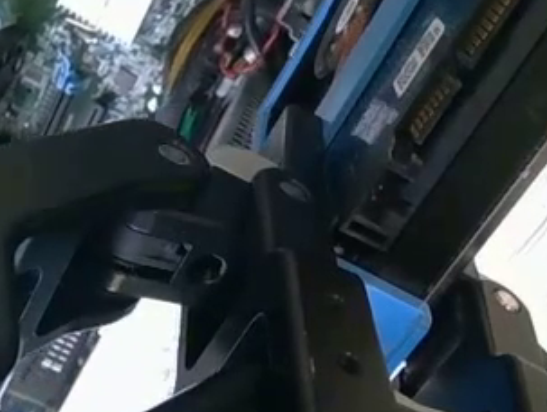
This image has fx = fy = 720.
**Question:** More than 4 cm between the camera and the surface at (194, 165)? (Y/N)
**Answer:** Y

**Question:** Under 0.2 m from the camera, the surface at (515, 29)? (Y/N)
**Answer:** Y

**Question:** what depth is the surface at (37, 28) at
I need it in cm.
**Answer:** 41.7 cm

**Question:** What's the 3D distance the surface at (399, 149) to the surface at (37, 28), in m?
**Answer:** 0.352 m

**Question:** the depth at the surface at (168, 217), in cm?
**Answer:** 10.2 cm

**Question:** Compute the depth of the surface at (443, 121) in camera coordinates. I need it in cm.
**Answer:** 11.1 cm

